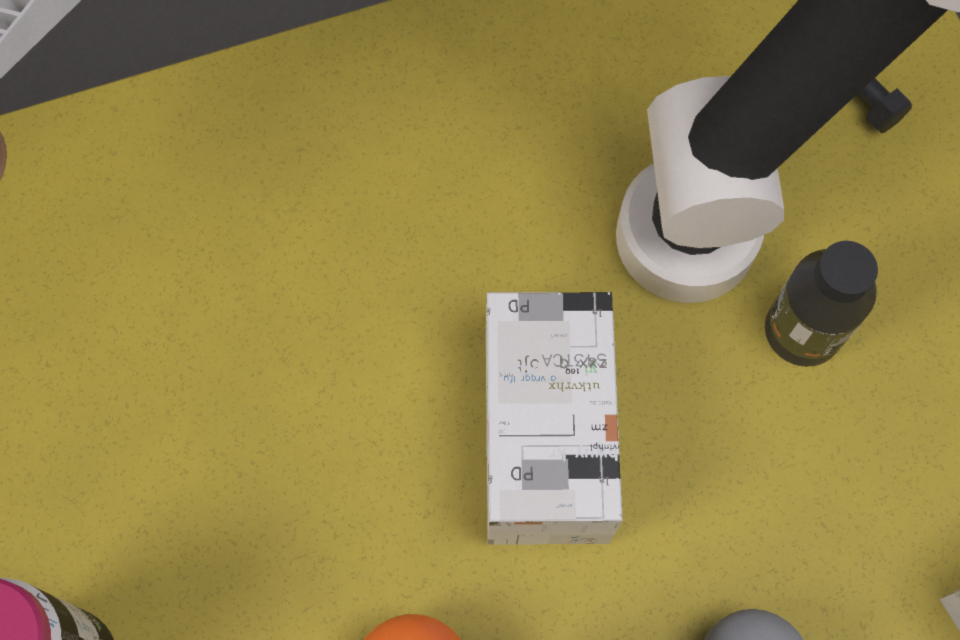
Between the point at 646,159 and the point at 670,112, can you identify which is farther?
the point at 646,159

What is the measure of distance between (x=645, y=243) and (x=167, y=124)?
1.003 ft

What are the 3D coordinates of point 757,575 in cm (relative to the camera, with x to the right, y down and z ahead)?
(15.3, 14.1, 72.1)

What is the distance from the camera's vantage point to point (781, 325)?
736 mm

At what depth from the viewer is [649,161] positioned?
0.807 metres

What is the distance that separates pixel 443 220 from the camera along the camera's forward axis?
792mm

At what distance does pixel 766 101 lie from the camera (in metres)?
0.602

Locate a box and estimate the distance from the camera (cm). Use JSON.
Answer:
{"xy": [551, 419], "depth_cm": 68.0}

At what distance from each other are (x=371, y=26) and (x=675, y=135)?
0.830 feet

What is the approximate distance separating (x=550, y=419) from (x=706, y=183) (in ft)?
0.475

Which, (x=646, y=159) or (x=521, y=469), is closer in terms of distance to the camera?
(x=521, y=469)

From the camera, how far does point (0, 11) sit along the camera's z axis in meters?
0.571

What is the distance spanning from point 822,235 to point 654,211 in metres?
0.118

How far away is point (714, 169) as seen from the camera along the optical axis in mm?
658

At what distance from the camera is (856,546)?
72.7 cm

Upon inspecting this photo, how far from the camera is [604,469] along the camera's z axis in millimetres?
671

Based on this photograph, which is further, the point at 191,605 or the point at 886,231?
the point at 886,231

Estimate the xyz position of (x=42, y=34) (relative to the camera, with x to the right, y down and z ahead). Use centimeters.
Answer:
(-19.4, -12.7, 58.0)
